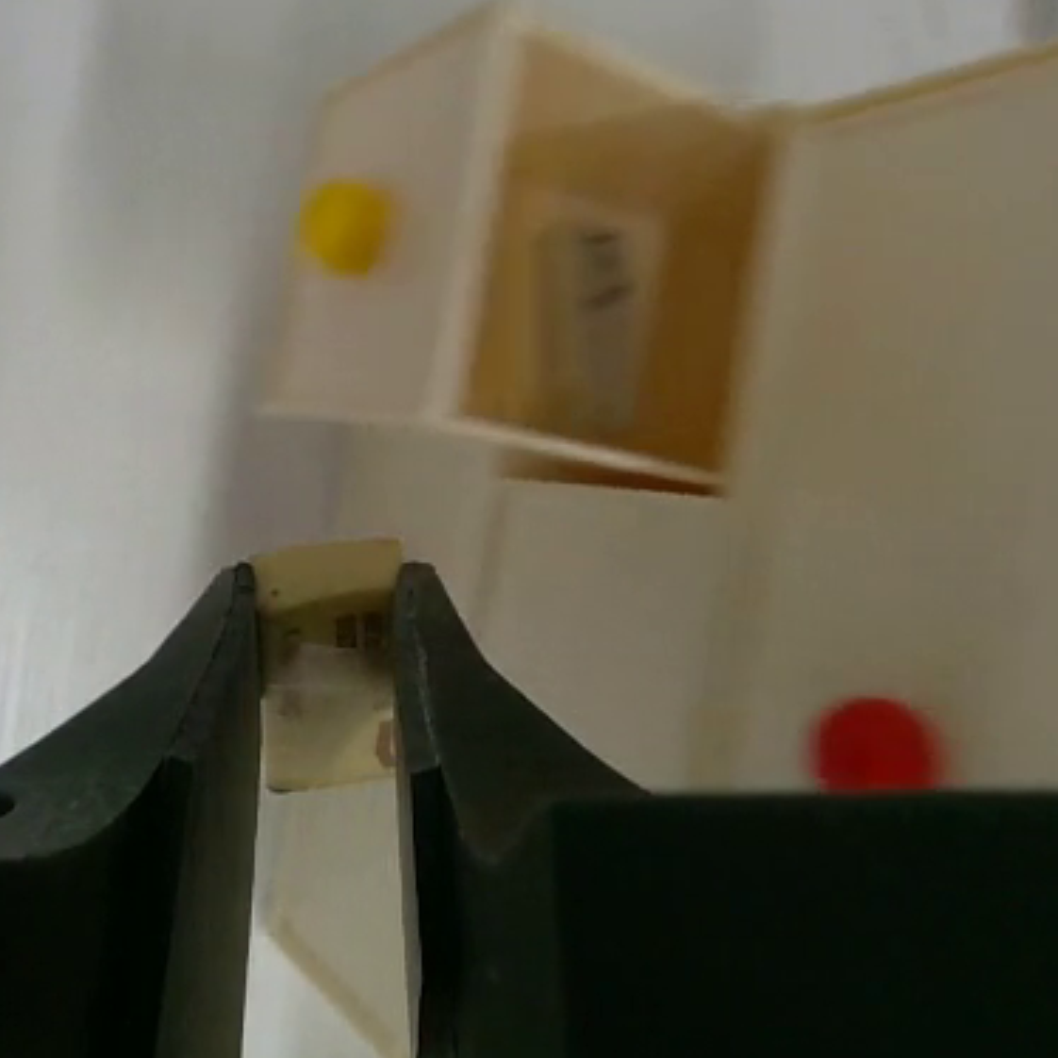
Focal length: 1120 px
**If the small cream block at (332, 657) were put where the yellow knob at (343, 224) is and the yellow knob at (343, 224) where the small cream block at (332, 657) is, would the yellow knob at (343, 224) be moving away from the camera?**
no

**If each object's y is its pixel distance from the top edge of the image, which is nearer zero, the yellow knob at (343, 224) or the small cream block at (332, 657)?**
the yellow knob

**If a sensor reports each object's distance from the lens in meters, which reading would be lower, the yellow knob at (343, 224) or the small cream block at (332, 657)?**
the small cream block

